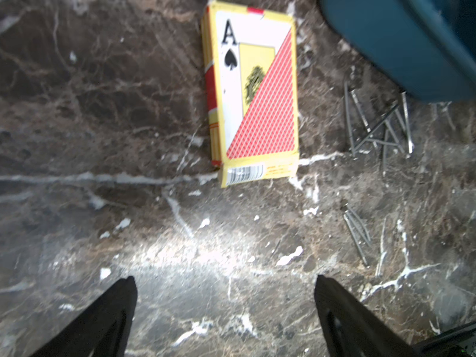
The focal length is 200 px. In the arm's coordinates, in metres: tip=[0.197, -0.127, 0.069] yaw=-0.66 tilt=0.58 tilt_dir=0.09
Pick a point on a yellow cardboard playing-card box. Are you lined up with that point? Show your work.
Yellow cardboard playing-card box: pixel (247, 36)
Going straight down, the gripper lands at: (192, 240)
Gap right in the picture ~ 0.032 m
Gap up in the picture ~ 0.129 m
Picture right, in the arm's axes = (cos(yaw), sin(yaw)) = (cos(-0.66), sin(-0.66)) = (0.790, -0.613)
Picture up, in the arm's axes = (-sin(yaw), cos(yaw)) = (0.613, 0.790)
Move = gap right * picture right + gap up * picture up = 0.032 * (0.790, -0.613) + 0.129 * (0.613, 0.790) = (0.104, 0.082) m
New position = tip + move = (0.197, -0.127) + (0.104, 0.082) = (0.301, -0.045) m
Distance to move = sqrt(0.104**2 + 0.082**2) = 0.132 m
Lined up (within 0.02 m)? 0.132 >= 0.02, so no
